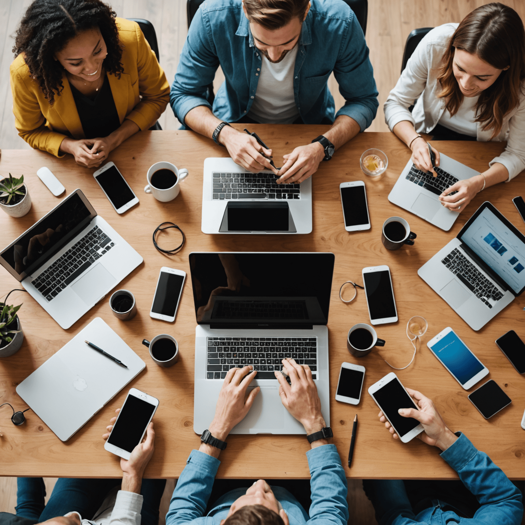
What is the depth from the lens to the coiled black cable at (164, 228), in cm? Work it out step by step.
Opposite edges: (168, 221), (168, 255)
Real span parallel to the image plane ≈ 12.4 cm
Span in pixels = 255 − 221 = 34 px
Focal length ≈ 420 px
Distance = focal length × real span / span in pixels = 420 × 12.4 / 34 = 153.2 cm
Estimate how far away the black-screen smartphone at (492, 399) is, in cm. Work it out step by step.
Opposite edges: (480, 387), (499, 410)
Real span parallel to the image plane ≈ 10.2 cm
Span in pixels = √((499 − 480)² + (410 − 387)²) = 30 px
Distance = focal length × real span / span in pixels = 420 × 10.2 / 30 = 142.8 cm
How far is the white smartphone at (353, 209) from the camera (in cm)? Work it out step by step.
Opposite edges: (351, 181), (358, 230)
Real span parallel to the image plane ≈ 19.1 cm
Span in pixels = √((358 − 351)² + (230 − 181)²) = 49 px
Distance = focal length × real span / span in pixels = 420 × 19.1 / 49 = 163.7 cm
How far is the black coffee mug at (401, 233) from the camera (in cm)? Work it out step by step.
Opposite edges: (381, 234), (416, 234)
Real span parallel to the image plane ≈ 12.8 cm
Span in pixels = 416 − 381 = 35 px
Distance = focal length × real span / span in pixels = 420 × 12.8 / 35 = 153.6 cm
